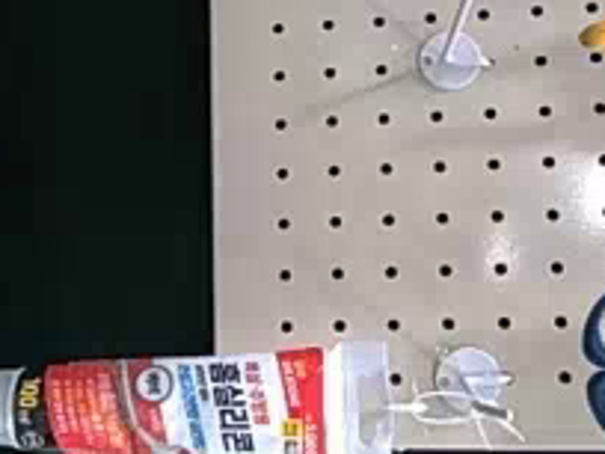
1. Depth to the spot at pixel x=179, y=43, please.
470 mm
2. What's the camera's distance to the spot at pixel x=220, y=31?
385 mm
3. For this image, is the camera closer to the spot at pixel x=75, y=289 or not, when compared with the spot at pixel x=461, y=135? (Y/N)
N
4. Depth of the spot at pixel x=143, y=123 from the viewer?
468 mm
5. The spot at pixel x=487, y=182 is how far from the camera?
375 mm
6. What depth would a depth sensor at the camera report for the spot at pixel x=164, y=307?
453 mm
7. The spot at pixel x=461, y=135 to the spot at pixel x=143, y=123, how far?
224 mm
